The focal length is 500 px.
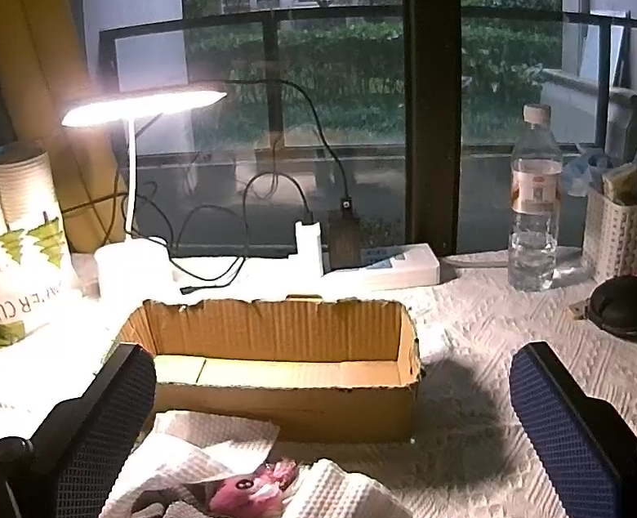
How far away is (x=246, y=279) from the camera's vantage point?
663 millimetres

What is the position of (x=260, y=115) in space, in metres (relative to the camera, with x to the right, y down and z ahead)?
(-0.088, -0.216, 0.740)

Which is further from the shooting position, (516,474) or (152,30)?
(152,30)

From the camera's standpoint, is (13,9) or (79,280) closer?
(13,9)

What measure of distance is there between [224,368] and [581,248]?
0.523 metres

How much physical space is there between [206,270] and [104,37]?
399 mm

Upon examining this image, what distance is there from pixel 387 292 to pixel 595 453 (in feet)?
1.778

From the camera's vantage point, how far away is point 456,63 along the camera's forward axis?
0.625 m

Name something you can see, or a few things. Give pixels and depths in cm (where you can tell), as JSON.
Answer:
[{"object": "open brown cardboard box", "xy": [274, 376]}, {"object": "small pink plush toy", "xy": [254, 490], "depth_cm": 30.5}]

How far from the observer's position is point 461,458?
367 millimetres

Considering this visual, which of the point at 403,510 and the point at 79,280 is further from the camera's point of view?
the point at 79,280

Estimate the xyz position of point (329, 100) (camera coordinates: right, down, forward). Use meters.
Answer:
(0.016, -0.237, 0.727)

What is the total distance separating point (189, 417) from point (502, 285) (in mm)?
421

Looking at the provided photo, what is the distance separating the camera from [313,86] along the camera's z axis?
71.9cm

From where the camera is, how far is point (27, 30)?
1.729ft

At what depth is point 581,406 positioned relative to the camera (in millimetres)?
88

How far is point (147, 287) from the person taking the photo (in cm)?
59.4

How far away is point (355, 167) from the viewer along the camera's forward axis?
30.18 inches
